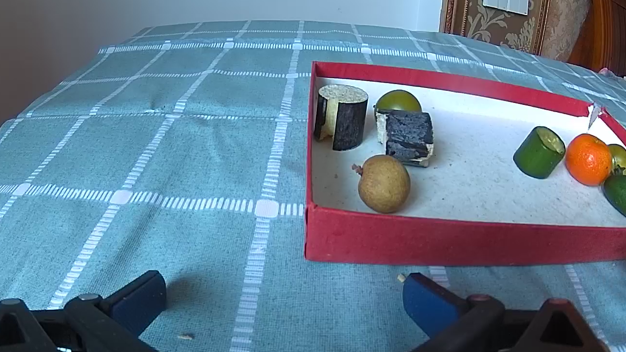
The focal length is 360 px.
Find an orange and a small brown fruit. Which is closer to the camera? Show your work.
Orange: pixel (587, 158), depth ≈ 20.2 cm
Small brown fruit: pixel (385, 182), depth ≈ 17.2 cm
Comparison: 17.2 < 20.2
Closer: small brown fruit
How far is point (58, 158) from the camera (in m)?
0.234
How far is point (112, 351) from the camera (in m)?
0.068
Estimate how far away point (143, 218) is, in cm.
18.6
